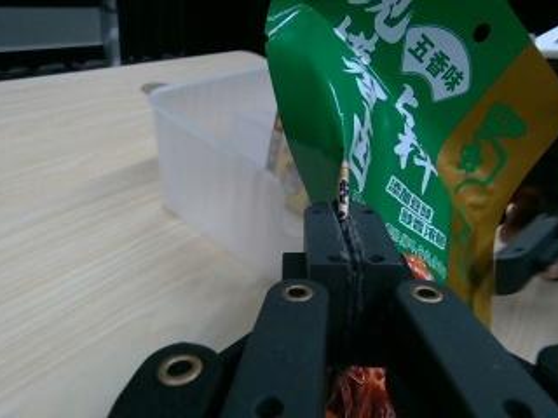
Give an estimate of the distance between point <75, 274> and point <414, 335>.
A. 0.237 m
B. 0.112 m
A
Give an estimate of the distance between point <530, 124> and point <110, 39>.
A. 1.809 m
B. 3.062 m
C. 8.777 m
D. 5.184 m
A
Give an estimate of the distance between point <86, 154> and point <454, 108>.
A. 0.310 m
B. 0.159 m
A
